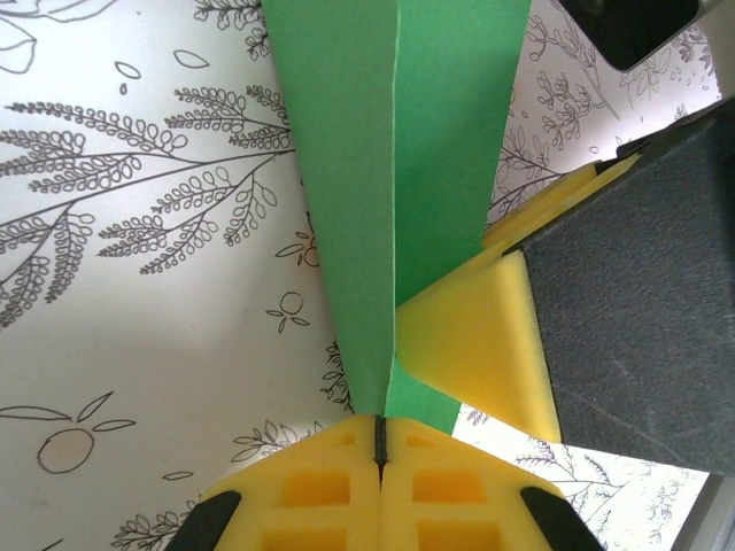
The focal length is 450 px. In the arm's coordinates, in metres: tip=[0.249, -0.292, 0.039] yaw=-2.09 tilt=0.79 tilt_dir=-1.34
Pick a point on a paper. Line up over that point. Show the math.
Paper: at (356, 195)
Going straight down, the gripper lands at: (324, 417)
Error right in the image ≈ -0.002 m
Error up in the image ≈ 0.052 m
Image right, in the arm's axes = (cos(yaw), sin(yaw)) = (cos(-2.09), sin(-2.09)) = (-0.496, -0.868)
Image up, in the arm's axes = (-sin(yaw), cos(yaw)) = (0.868, -0.496)
Move = error right * image right + error up * image up = -0.002 * (-0.496, -0.868) + 0.052 * (0.868, -0.496) = (0.046, -0.024) m
Goal = tip + move = (0.249, -0.292) + (0.046, -0.024) = (0.295, -0.316) m
Length of the move = sqrt(0.046^2 + (-0.024)^2) = 0.052 m
Lined up before moving (within 0.02 m)? 0.052 >= 0.02, so no
